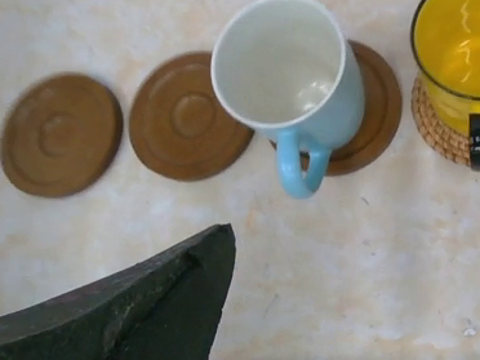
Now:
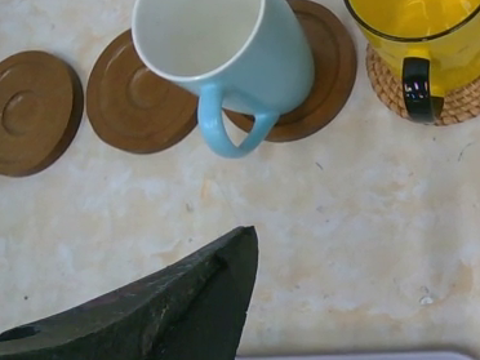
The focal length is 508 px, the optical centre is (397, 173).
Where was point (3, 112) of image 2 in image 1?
[39, 133]
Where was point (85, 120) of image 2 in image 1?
[127, 145]
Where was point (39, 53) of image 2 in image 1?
[77, 76]
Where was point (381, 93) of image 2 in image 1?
[426, 134]
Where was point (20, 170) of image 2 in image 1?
[57, 193]
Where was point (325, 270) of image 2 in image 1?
[372, 301]
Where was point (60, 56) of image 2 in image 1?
[98, 79]
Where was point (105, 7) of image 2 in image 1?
[145, 32]
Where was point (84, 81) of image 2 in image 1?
[125, 106]
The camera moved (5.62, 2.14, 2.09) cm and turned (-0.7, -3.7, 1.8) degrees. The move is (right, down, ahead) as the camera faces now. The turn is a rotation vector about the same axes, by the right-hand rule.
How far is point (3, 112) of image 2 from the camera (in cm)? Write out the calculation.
In image 1: (39, 133)
Lens distortion: too large to triangulate
Depth ≈ 42.6 cm
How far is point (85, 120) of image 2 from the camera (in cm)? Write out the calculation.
In image 1: (127, 145)
Lens distortion: small
Without the rotation = (127, 145) rotated by (0.7, 3.7, -1.8) degrees = (167, 147)
Disparity in x = 167 - 85 = 82 px
Pixels from centre = 167 - 397 = -230 px
Depth = (focal length × move right - pixels from centre × move ahead) / disparity = (508 × 5.62 - (-230) × 2.09) / 82 = (2854.96 - (-480.7)) / 82 = 3335.66 / 82 = 40.7 cm
